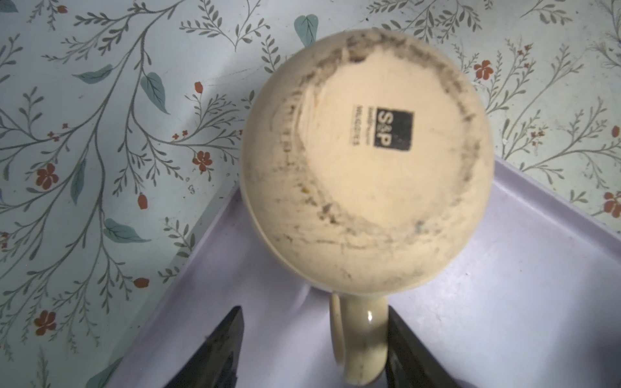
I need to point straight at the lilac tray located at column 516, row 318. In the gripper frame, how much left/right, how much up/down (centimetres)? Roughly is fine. right 14, then down 4
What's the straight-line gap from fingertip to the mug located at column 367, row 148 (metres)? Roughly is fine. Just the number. 0.07
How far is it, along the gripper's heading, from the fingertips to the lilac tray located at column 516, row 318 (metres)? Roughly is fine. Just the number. 0.03
